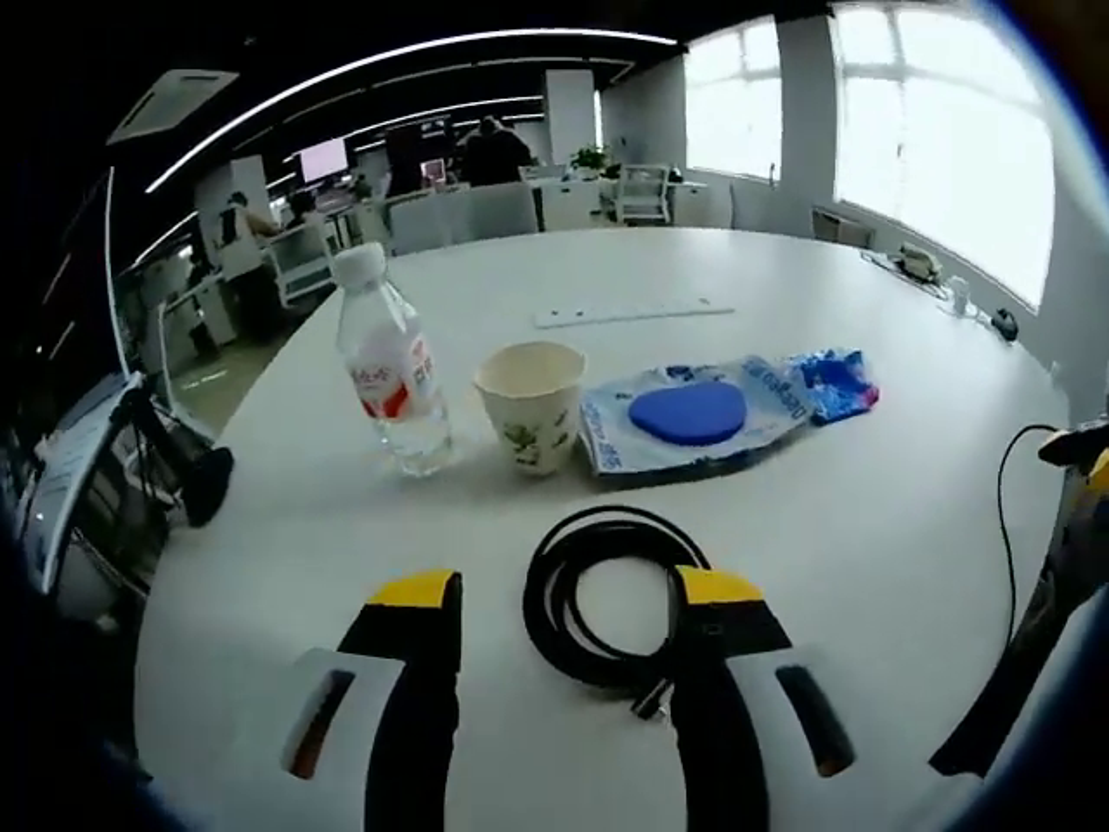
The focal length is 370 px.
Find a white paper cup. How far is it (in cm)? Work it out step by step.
Position in the image: (529, 382)
Edges: (520, 471), (533, 342)
Span in pixels = sqrt((533 - 520)^2 + (471 - 342)^2) = 130 px
Real span ≈ 9.3 cm
Distance from the camera = focal length * real span / span in pixels = 370 * 9.3 / 130 = 26.5 cm
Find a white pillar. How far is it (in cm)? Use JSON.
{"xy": [579, 134], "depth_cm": 437.1}
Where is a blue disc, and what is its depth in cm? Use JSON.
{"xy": [695, 415], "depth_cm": 29.2}
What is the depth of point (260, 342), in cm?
246.3
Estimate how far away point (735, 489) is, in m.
0.246
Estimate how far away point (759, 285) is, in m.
0.577
